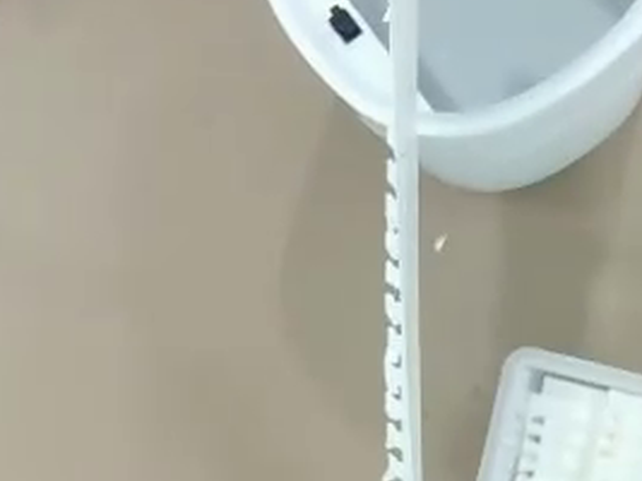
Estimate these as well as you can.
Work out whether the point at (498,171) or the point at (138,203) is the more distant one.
the point at (138,203)
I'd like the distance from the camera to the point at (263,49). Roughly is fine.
44 cm
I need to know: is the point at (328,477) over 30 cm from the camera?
yes
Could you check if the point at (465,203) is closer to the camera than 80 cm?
yes
